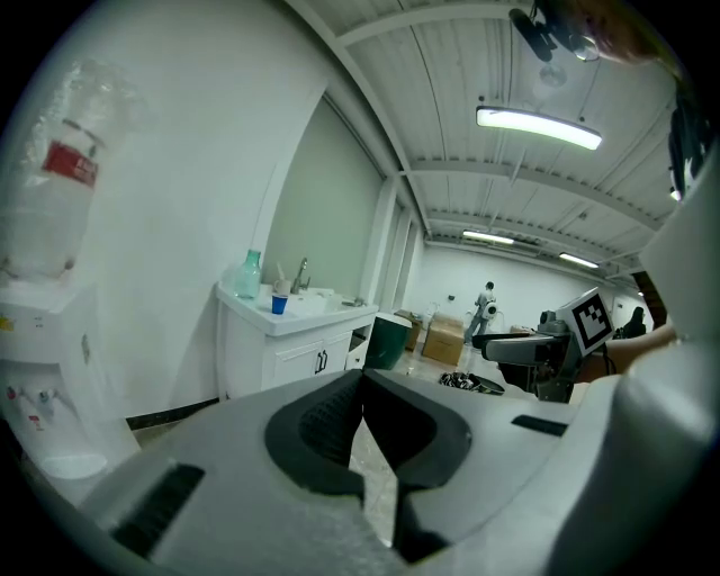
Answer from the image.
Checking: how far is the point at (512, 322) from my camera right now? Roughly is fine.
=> 3.8m
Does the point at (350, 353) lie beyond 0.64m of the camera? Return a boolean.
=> true
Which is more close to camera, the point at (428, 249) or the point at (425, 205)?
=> the point at (425, 205)
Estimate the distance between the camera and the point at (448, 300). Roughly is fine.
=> 4.6m
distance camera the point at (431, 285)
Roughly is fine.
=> 4.8m
